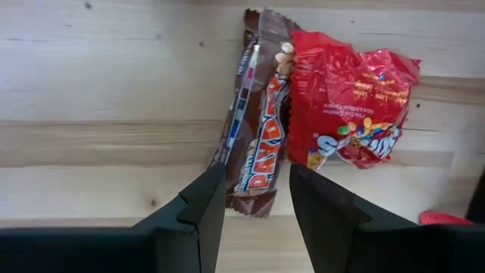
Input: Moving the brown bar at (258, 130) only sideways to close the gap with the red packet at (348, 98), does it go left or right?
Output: right
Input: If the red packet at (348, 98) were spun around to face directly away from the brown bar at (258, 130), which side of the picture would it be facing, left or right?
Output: right
